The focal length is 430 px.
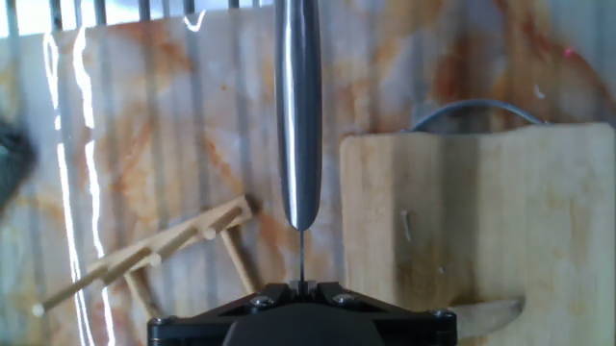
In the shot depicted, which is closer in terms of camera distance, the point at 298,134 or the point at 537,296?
the point at 298,134

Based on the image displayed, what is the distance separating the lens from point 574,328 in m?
0.39

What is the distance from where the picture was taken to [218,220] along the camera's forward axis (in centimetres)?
35.4

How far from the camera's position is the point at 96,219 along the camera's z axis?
401 millimetres

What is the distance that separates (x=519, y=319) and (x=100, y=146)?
1.333ft

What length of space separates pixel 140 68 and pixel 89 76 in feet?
0.15

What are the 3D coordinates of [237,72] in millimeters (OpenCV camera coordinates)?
(-66, -87, 391)

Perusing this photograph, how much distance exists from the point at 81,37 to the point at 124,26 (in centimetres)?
4.0

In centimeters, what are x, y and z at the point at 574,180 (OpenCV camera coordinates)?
(22.7, 1.0, 37.7)

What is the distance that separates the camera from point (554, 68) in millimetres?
390

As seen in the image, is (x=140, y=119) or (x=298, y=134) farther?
(x=140, y=119)

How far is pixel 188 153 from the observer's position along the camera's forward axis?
0.40 metres

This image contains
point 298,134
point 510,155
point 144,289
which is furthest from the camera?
point 144,289

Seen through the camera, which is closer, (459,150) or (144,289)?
(459,150)

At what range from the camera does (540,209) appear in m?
0.38

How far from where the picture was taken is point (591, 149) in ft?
1.23

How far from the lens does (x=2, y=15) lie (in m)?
0.39

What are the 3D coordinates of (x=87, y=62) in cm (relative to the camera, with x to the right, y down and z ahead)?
(-20.0, -9.5, 39.1)

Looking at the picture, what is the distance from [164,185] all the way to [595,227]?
1.259ft

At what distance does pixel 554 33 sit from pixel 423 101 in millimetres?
129

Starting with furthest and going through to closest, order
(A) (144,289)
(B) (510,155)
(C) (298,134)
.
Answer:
(A) (144,289)
(B) (510,155)
(C) (298,134)

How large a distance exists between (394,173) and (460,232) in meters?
0.08

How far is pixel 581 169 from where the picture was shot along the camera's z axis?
37.7cm
